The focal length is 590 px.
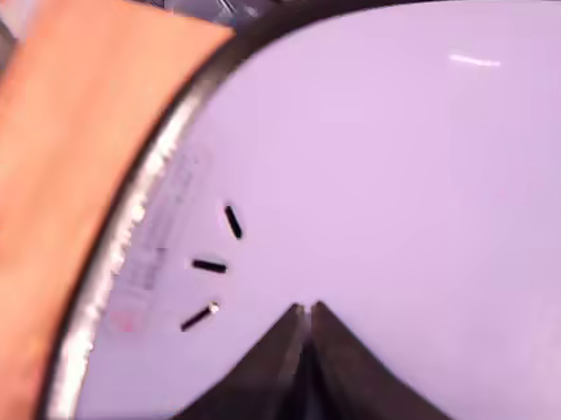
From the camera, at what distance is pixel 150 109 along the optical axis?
16.17 inches

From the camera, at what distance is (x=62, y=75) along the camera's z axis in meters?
0.419

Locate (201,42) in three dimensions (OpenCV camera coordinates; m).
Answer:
(-0.058, -0.124, 0.433)

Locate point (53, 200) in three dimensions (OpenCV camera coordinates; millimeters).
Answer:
(-148, -7, 390)

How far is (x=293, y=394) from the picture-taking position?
0.103m

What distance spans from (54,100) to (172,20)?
0.104 m

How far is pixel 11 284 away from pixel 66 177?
7.5 centimetres

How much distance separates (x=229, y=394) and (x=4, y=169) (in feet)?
1.168

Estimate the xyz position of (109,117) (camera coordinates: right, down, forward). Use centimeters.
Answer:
(-11.8, -6.4, 40.8)

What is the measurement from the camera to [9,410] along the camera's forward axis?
1.148ft

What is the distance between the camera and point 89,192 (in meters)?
0.391

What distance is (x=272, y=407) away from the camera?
0.089 m

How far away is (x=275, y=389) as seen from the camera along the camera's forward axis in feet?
0.309

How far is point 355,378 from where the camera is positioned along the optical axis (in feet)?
0.316

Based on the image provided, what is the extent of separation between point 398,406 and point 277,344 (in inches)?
1.13

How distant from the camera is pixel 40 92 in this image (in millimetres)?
414
